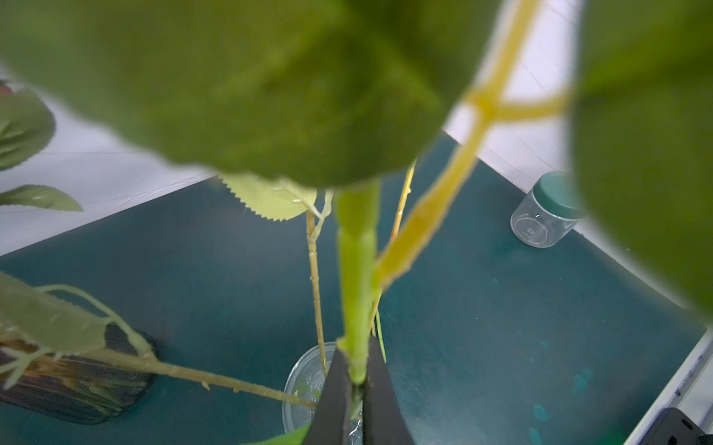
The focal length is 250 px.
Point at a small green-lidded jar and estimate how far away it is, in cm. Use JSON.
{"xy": [548, 212], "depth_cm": 40.8}
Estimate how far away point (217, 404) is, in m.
0.335
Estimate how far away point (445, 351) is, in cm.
37.4
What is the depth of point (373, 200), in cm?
6.7
